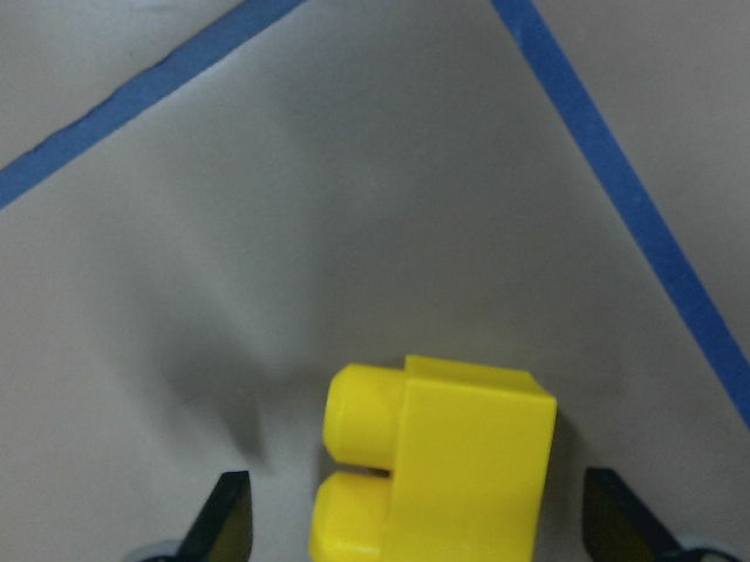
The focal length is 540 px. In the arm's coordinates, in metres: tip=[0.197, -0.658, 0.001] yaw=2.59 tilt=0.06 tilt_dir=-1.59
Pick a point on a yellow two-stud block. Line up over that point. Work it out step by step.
Yellow two-stud block: pixel (470, 458)
Where the gripper would land: (420, 477)
Error right in the image: about 0.010 m
Error up in the image: about 0.019 m
Image right, in the arm's axes = (cos(yaw), sin(yaw)) = (cos(2.59), sin(2.59)) = (-0.852, 0.524)
Image up, in the arm's axes = (-sin(yaw), cos(yaw)) = (-0.524, -0.852)
Move = error right * image right + error up * image up = 0.010 * (-0.852, 0.524) + 0.019 * (-0.524, -0.852) = (-0.018, -0.011) m
Target = tip + move = (0.197, -0.658) + (-0.018, -0.011) = (0.179, -0.669) m
Distance to move = sqrt((-0.018)^2 + (-0.011)^2) = 0.021 m
Lined up before the move (within 0.02 m)? 0.021 >= 0.02, so no
